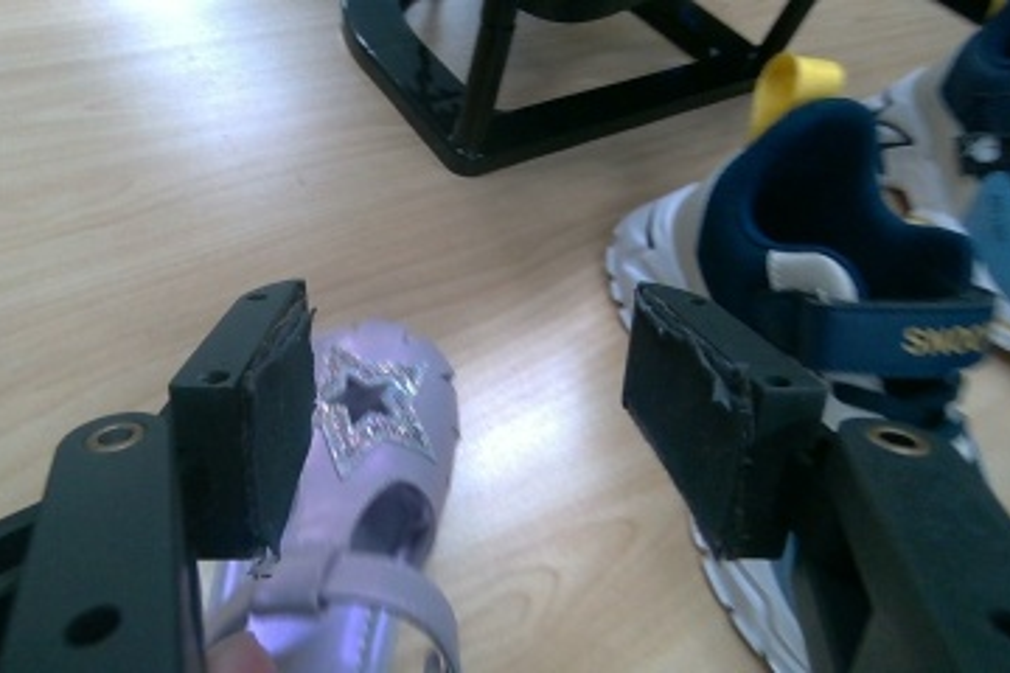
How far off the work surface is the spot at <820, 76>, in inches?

Around 4.2 inches.

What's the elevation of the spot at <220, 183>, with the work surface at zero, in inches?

Around 0.0 inches.

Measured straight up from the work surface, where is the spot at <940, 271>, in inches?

Around 3.4 inches.

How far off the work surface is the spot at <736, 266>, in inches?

Around 2.6 inches.

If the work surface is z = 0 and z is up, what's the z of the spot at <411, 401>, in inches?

Around 1.8 inches.

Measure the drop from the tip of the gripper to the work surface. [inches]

Around 4.9 inches.

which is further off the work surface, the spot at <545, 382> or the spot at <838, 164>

The spot at <838, 164>.

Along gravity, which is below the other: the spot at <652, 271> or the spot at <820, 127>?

The spot at <652, 271>.

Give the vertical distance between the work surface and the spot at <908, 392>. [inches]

Around 2.9 inches.

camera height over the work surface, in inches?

Around 8.2 inches.

